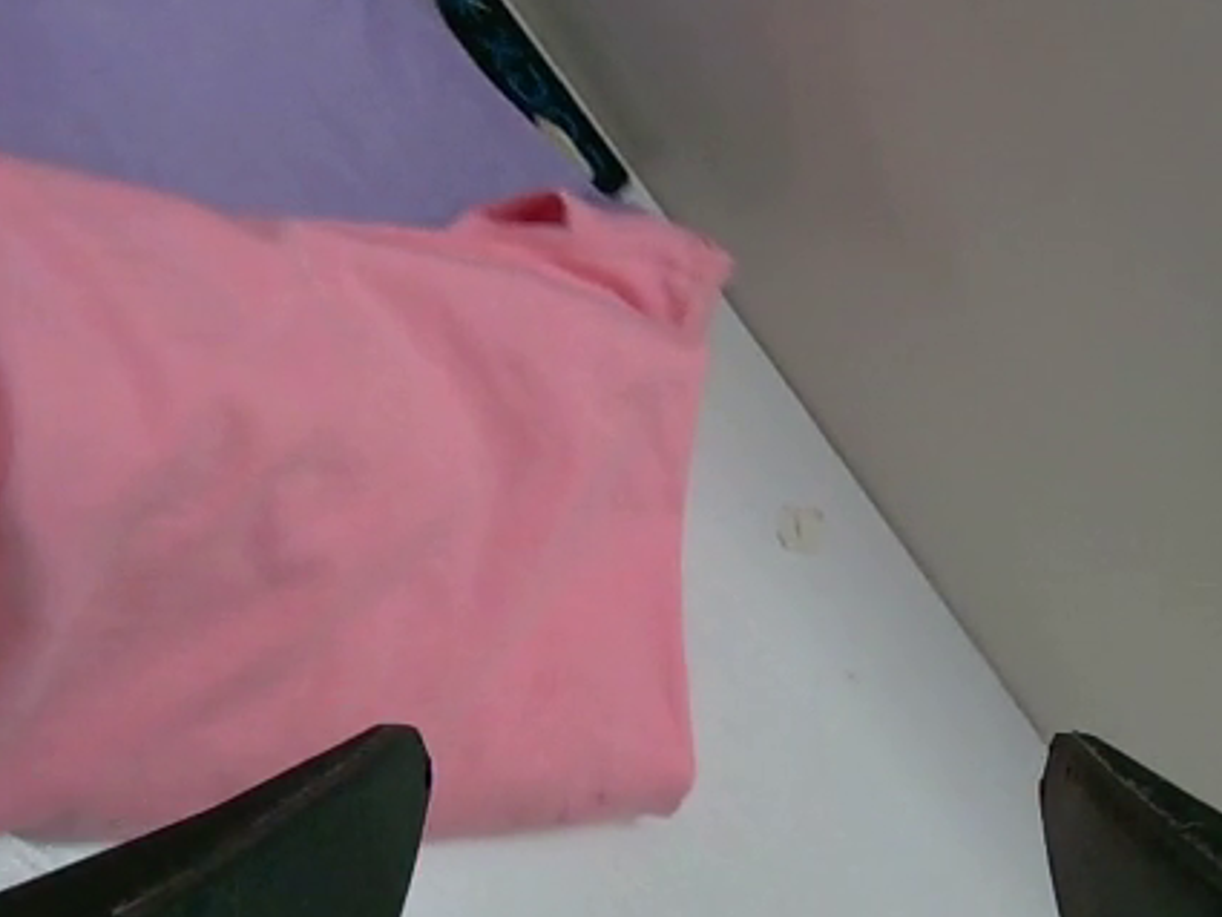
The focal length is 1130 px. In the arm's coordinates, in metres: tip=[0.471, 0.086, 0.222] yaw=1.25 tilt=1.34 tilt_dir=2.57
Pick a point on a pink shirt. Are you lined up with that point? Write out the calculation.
Pink shirt: at (303, 504)
Spot straight below the gripper: (155, 885)
Offset right in the image ≈ -0.006 m (measured parallel to the ground, though from here the point appears right of the landing spot)
Offset up in the image ≈ 0.081 m
Image right, in the arm's axes = (cos(yaw), sin(yaw)) = (cos(1.25), sin(1.25)) = (0.315, 0.949)
Image up, in the arm's axes = (-sin(yaw), cos(yaw)) = (-0.949, 0.315)
Move = offset right * image right + offset up * image up = -0.006 * (0.315, 0.949) + 0.081 * (-0.949, 0.315) = (-0.079, 0.020) m
Goal = tip + move = (0.471, 0.086) + (-0.079, 0.020) = (0.392, 0.106) m
Length of the move = sqrt((-0.079)^2 + 0.020^2) = 0.081 m
Lined up (within 0.02 m)? 0.081 >= 0.02, so no
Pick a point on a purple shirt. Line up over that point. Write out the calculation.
Purple shirt: at (159, 58)
Spot straight below the gripper: (155, 885)
Offset right in the image ≈ -0.047 m
Offset up in the image ≈ 0.226 m
Image right, in the arm's axes = (cos(yaw), sin(yaw)) = (cos(1.25), sin(1.25)) = (0.315, 0.949)
Image up, in the arm's axes = (-sin(yaw), cos(yaw)) = (-0.949, 0.315)
Move = offset right * image right + offset up * image up = -0.047 * (0.315, 0.949) + 0.226 * (-0.949, 0.315) = (-0.229, 0.027) m
Goal = tip + move = (0.471, 0.086) + (-0.229, 0.027) = (0.242, 0.113) m
Length of the move = sqrt((-0.229)^2 + 0.027^2) = 0.231 m
Already lined up (within 0.02 m)? 0.231 >= 0.02, so no
